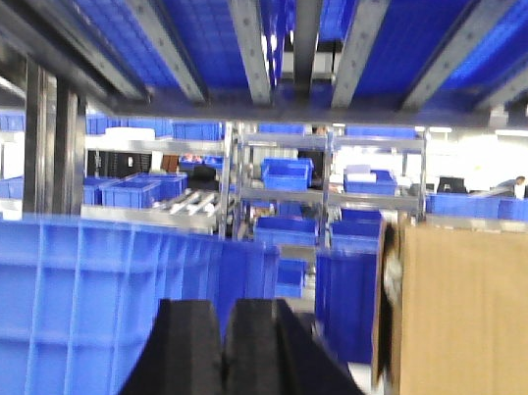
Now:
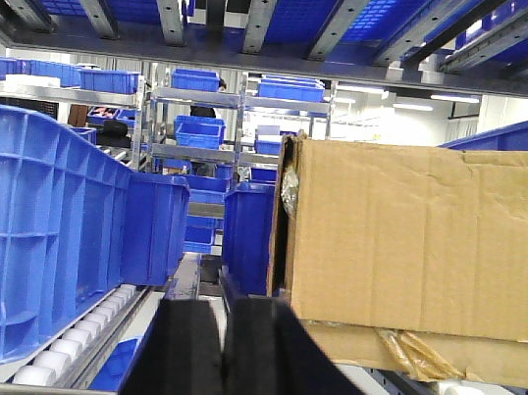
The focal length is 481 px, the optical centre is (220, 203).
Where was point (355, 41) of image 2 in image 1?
[452, 90]
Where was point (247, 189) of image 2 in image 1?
[342, 256]
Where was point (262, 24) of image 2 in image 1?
[351, 83]
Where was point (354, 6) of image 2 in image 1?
[450, 61]
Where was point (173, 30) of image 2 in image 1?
[261, 94]
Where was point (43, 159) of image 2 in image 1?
[147, 263]
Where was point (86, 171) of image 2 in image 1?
[184, 260]
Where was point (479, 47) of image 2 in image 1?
out of view
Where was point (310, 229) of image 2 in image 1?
[418, 324]
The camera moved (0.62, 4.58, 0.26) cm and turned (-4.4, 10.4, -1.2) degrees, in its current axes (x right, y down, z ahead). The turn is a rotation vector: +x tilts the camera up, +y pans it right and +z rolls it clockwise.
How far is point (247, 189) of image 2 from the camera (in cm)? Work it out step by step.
In image 1: (342, 256)
Lens distortion: small
Corrected for the turn = (342, 256) rotated by (4.4, -10.4, 1.2) degrees = (251, 219)
Disparity in y = 219 - 189 = 30 px
Pixels from centre = 219 - 203 = 16 px
Depth = (focal length * move down - pixels from centre * move ahead) / disparity = (481 * 4.58 - 16 * 0.26) / 30 = (2202.98 - 4.16) / 30 = 2198.82 / 30 = 73.3 cm
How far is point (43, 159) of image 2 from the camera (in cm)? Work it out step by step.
In image 1: (147, 263)
Lens distortion: small
Corrected for the turn = (147, 263) rotated by (4.4, -10.4, 1.2) degrees = (54, 225)
Disparity in y = 225 - 159 = 66 px
Pixels from centre = 225 - 203 = 22 px
Depth = (focal length * move down - pixels from centre * move ahead) / disparity = (481 * 4.58 - 22 * 0.26) / 66 = (2202.98 - 5.72) / 66 = 2197.26 / 66 = 33.3 cm
